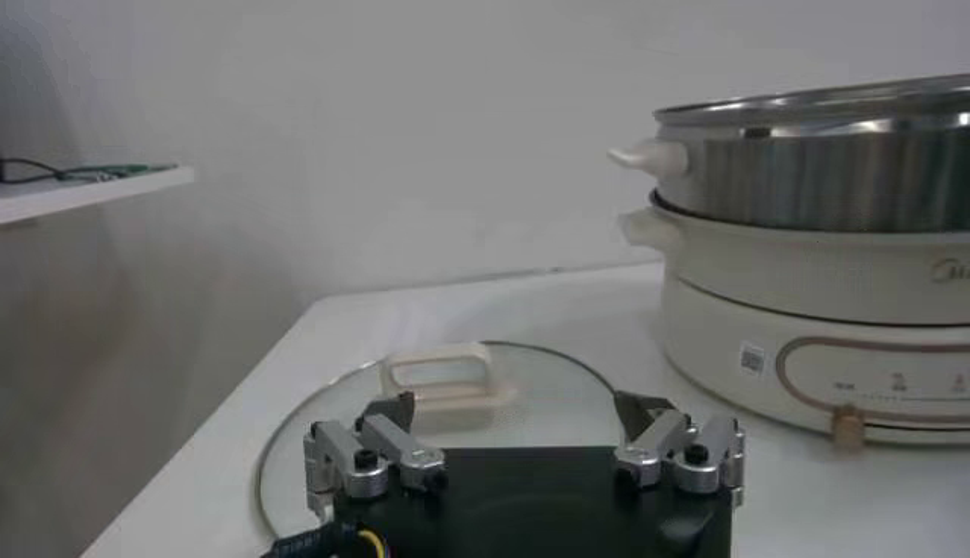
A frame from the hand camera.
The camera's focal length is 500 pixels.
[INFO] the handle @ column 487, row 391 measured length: 9 cm
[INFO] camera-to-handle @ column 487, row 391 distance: 38 cm
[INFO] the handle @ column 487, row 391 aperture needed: 5 cm
